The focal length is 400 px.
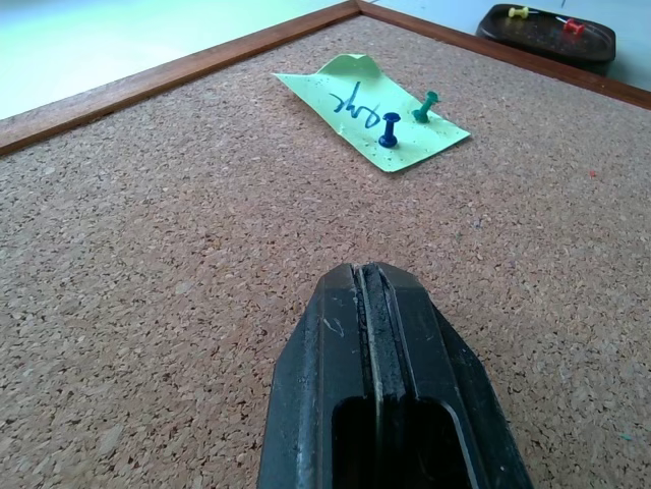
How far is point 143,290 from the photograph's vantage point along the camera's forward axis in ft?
0.35

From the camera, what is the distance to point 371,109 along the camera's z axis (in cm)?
18.0

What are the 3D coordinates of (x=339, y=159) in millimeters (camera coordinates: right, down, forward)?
(5, -34, 153)

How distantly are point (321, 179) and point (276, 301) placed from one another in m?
0.05

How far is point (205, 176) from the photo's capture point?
140 millimetres

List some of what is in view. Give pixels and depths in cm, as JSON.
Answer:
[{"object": "green note", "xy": [371, 113], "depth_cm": 17.7}]

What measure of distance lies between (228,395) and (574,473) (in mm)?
76

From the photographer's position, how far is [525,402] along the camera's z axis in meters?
0.09

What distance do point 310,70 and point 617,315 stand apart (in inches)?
6.65

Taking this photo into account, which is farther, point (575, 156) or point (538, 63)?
point (538, 63)

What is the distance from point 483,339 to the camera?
0.10 m

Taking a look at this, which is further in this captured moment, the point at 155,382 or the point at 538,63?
the point at 538,63

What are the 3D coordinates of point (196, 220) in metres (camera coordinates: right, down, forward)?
(-0.040, -0.008, 0.125)

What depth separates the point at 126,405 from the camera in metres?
0.09

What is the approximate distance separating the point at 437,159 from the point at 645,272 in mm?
79

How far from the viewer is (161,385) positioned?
9.0 centimetres

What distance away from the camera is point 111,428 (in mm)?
83

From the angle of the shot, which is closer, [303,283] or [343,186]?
[303,283]
